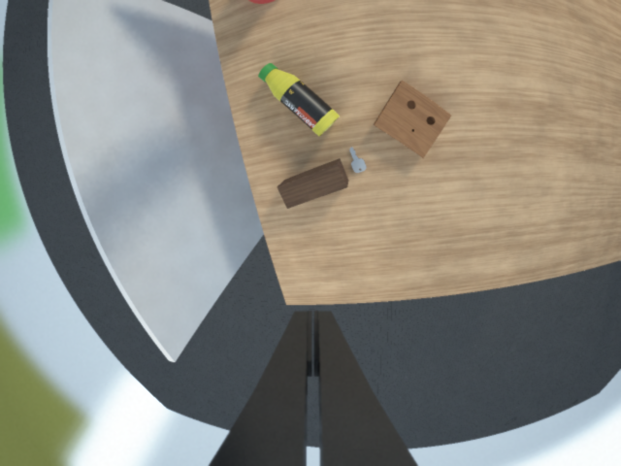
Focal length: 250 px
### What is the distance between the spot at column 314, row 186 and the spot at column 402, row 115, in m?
0.17

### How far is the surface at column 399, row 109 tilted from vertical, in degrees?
90

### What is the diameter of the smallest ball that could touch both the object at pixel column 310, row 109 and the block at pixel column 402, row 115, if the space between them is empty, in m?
0.05

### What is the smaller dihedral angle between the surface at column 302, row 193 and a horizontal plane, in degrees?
0

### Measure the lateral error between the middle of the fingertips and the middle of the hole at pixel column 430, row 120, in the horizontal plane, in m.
0.15

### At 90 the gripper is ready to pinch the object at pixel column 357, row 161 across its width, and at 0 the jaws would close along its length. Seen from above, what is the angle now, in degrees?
66

